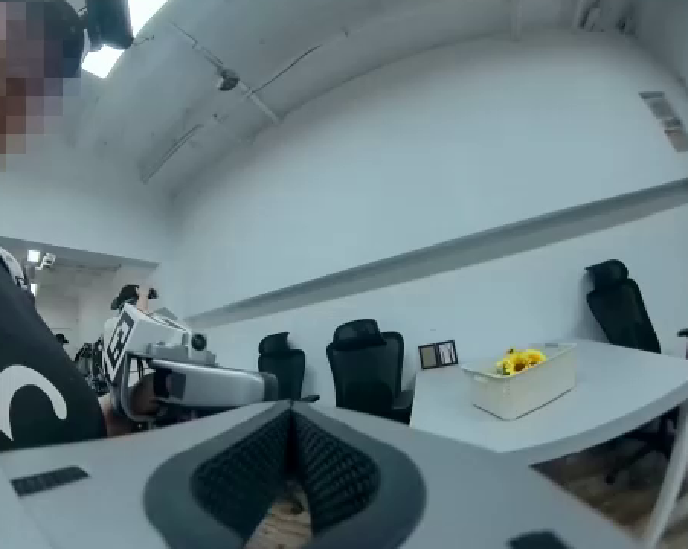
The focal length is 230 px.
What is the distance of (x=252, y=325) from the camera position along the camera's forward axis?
1.825 meters

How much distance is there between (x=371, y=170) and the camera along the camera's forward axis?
5.050 feet

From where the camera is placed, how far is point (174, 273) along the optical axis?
2104mm

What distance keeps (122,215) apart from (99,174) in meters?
0.519

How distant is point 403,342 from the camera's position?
1315 mm

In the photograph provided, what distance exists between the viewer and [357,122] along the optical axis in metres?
1.622

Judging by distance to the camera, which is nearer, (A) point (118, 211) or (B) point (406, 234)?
(B) point (406, 234)

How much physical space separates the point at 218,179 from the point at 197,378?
245.2 centimetres

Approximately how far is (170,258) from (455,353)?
278.6 cm

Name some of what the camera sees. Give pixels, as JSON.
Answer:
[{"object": "basket", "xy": [522, 386]}]

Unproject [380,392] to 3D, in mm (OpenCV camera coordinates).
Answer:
(234, 691, 1274)

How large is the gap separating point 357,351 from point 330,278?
0.533 meters

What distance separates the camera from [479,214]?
128.6 cm

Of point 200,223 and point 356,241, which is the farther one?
point 200,223

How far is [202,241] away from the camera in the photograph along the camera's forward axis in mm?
1997

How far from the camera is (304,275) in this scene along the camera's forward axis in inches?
62.58

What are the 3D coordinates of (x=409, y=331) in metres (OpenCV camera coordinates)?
(0.425, 0.359, 1.453)
